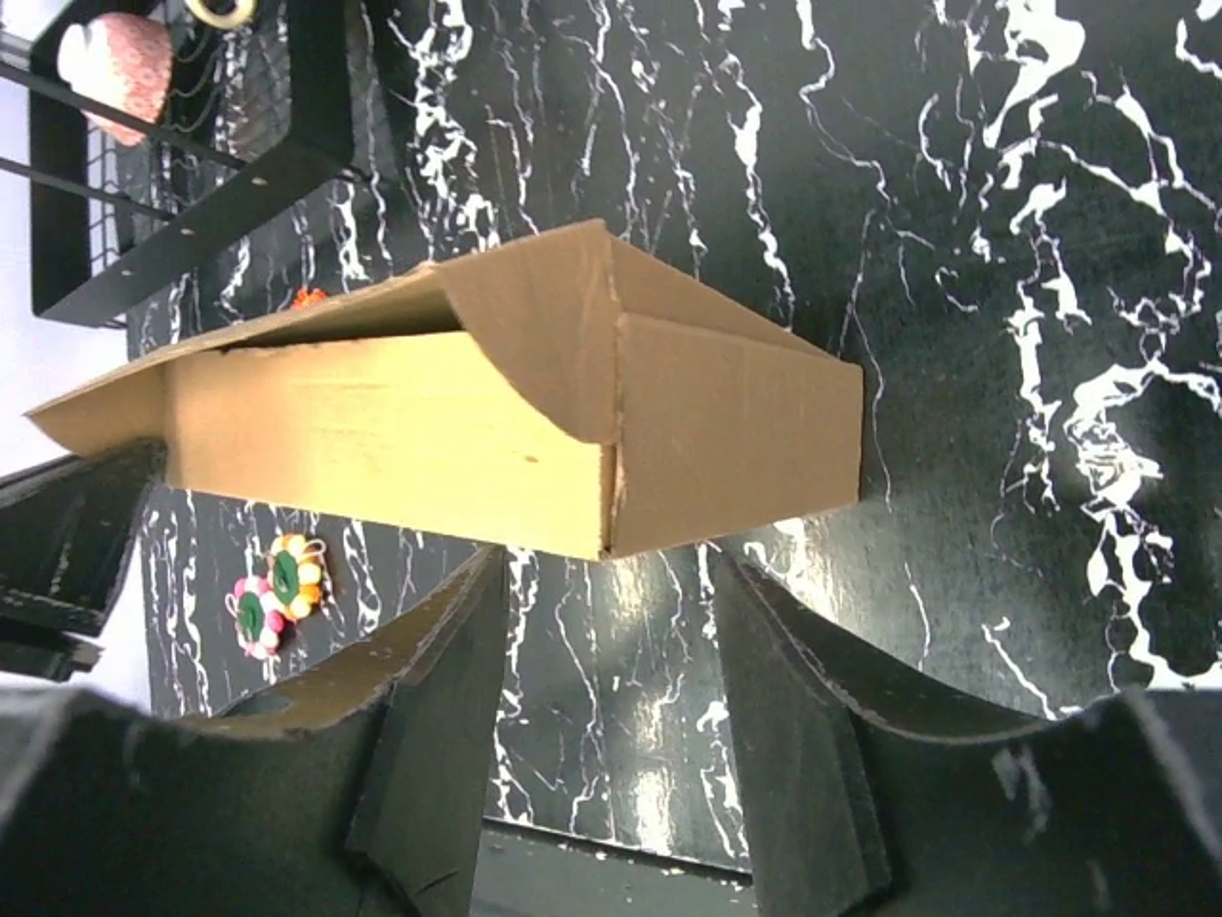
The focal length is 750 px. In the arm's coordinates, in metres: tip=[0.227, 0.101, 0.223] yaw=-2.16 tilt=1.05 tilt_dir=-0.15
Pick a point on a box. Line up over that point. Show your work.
Box: at (548, 392)
Going straight down, the gripper lands at: (914, 522)
Error right in the image ≈ -0.024 m
Error up in the image ≈ 0.037 m
Image right, in the arm's axes = (cos(yaw), sin(yaw)) = (cos(-2.16), sin(-2.16)) = (-0.556, -0.831)
Image up, in the arm's axes = (-sin(yaw), cos(yaw)) = (0.831, -0.556)
Move = error right · image right + error up · image up = -0.024 · (-0.556, -0.831) + 0.037 · (0.831, -0.556) = (0.044, -0.001) m
Goal = tip + move = (0.227, 0.101) + (0.044, -0.001) = (0.271, 0.100) m
Distance to move = √(0.044² + (-0.001)²) = 0.044 m
Lined up already (within 0.02 m)? 0.044 ≥ 0.02, so no
